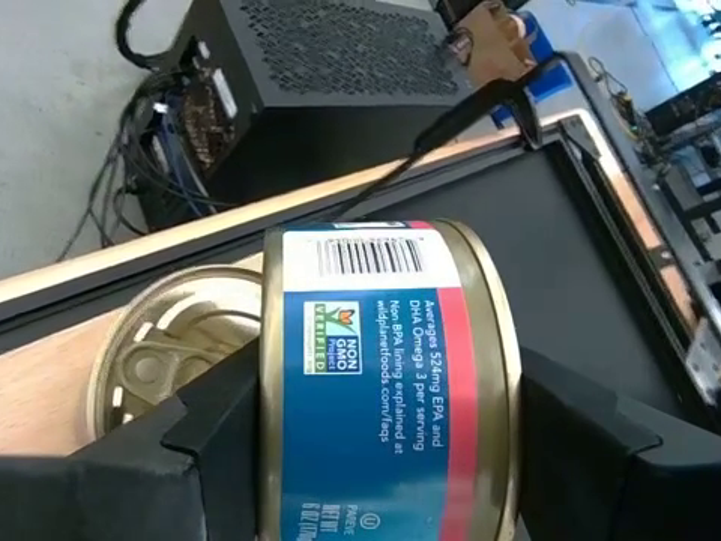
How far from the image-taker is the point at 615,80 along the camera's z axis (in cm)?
371.6

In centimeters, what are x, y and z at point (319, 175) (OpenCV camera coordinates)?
(-8.6, -19.6, 100.1)

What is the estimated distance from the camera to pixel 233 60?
74.1cm

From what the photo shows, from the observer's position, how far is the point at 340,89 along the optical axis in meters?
0.821

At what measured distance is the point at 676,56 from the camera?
393.3cm

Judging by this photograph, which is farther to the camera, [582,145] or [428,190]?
[582,145]

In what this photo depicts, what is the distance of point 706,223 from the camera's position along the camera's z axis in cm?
344.7

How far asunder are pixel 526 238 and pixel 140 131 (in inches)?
30.99

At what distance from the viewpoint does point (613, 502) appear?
63 mm

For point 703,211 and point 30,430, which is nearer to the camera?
point 30,430

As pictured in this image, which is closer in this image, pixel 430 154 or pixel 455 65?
pixel 430 154

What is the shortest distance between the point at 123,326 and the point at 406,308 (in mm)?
89

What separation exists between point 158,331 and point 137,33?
138.4 cm

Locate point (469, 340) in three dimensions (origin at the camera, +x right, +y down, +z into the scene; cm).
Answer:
(1.9, 1.2, 8.5)

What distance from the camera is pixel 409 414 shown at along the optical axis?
79 mm

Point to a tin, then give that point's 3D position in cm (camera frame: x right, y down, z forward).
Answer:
(380, 377), at (0.3, 1.8, 8.0)

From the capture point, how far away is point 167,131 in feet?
3.005

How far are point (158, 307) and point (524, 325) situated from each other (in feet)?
1.106
